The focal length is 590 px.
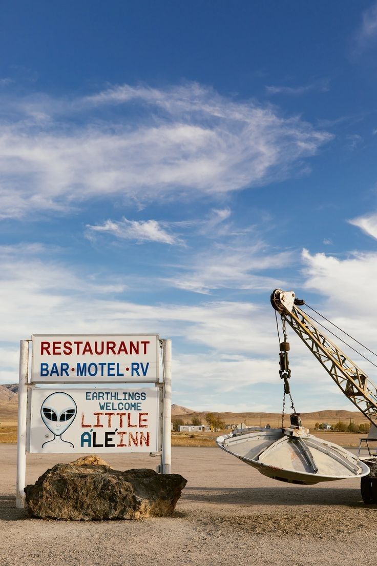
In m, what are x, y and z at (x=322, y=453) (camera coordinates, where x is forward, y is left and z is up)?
(15.54, -3.57, -4.52)

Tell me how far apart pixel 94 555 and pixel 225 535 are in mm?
3087

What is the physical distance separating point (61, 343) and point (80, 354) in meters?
0.58

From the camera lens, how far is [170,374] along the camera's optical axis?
15.3 m

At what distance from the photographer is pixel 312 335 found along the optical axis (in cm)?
1988

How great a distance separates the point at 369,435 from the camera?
786 inches

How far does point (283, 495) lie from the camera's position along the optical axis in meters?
19.5

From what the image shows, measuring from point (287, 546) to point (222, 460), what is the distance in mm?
27749

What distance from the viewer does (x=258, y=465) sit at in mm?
14422

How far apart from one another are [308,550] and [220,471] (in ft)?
62.9

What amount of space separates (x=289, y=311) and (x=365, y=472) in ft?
19.4

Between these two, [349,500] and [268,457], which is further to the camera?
[349,500]

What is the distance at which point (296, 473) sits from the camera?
14203mm

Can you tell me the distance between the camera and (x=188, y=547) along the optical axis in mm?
11023

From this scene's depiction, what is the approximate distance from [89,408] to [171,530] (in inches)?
158

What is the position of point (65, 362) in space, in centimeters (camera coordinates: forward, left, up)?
(1523, 321, -207)

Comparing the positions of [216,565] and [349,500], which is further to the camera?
[349,500]

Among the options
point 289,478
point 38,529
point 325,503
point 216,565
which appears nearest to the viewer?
point 216,565

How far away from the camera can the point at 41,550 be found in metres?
10.5

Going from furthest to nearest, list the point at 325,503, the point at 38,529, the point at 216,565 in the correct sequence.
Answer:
the point at 325,503, the point at 38,529, the point at 216,565

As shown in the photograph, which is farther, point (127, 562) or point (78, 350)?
point (78, 350)

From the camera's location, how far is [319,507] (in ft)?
53.9

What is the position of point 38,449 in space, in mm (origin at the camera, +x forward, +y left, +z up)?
(14930, 3820, -4251)
